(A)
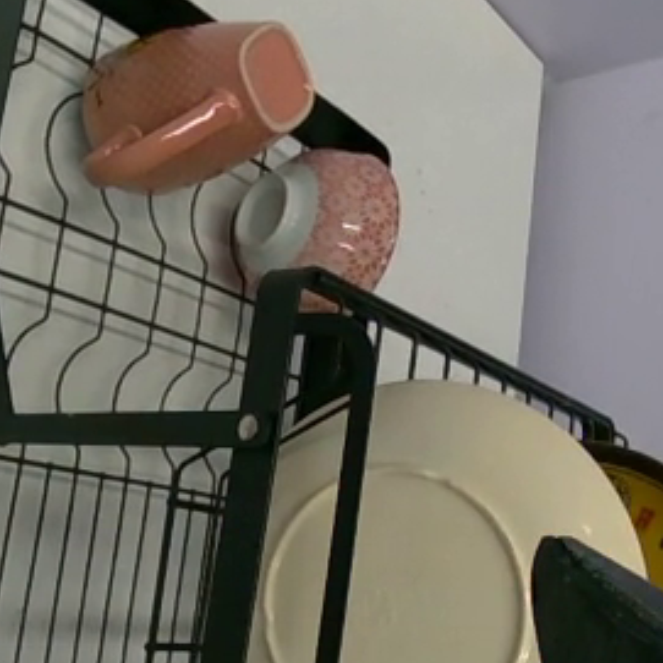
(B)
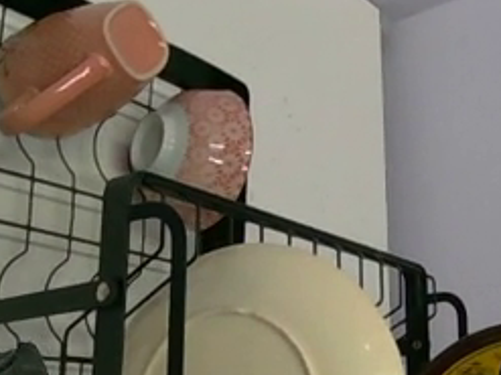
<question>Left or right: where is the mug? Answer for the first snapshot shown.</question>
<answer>left</answer>
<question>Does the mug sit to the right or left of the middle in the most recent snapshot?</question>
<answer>left</answer>
